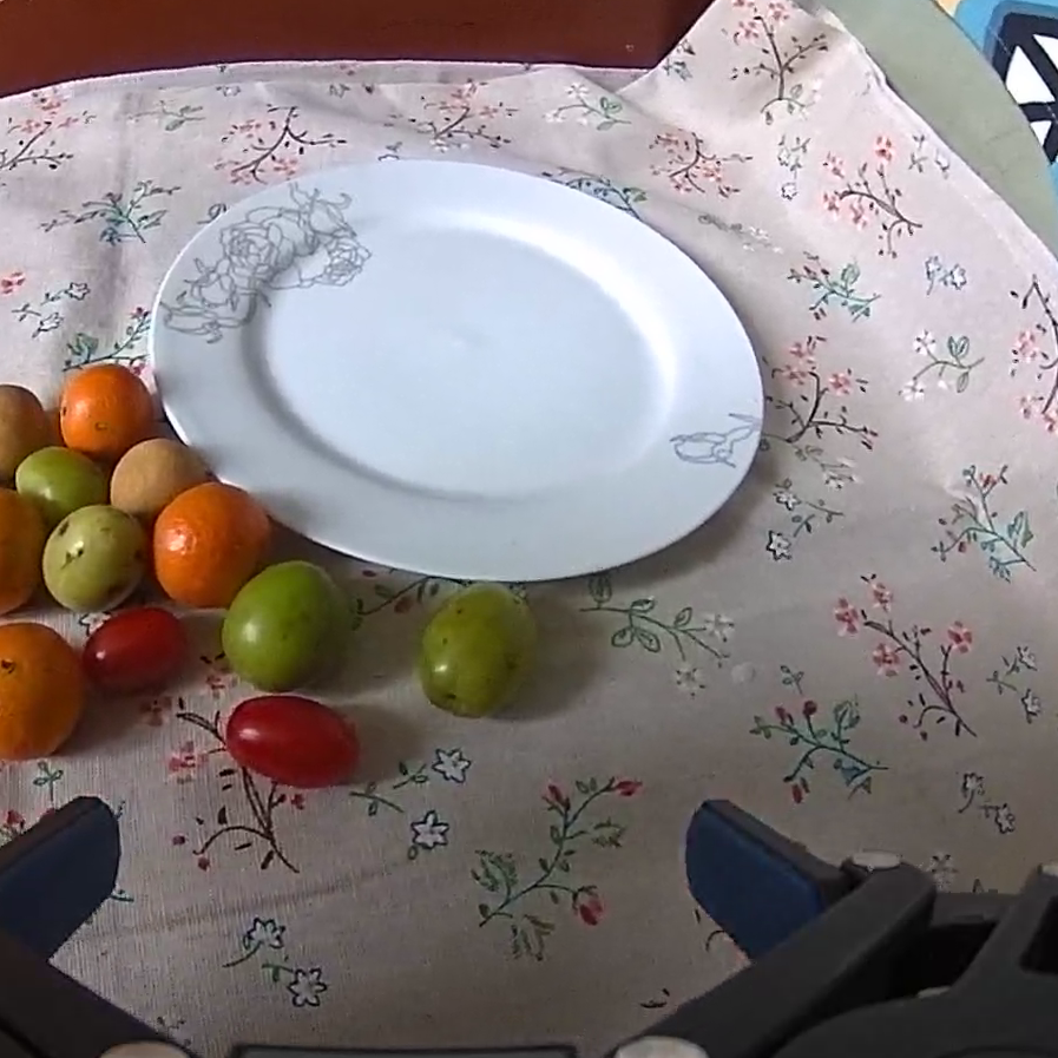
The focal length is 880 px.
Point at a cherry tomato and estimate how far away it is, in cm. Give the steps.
Pixel: (291, 742)
Edges: (231, 713), (354, 767)
Apparent span = √((354 − 231)² + (767 − 713)²) = 134 px
Physical span ≈ 3.1 cm
Depth = focal length × physical span / apparent span = 880 × 3.1 / 134 = 20.4 cm
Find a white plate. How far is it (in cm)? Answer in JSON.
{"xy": [448, 369], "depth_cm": 28.5}
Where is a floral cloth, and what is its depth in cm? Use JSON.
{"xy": [979, 630], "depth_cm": 25.1}
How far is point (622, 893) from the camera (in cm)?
20.0
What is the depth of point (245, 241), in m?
0.299
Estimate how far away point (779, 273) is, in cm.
33.3
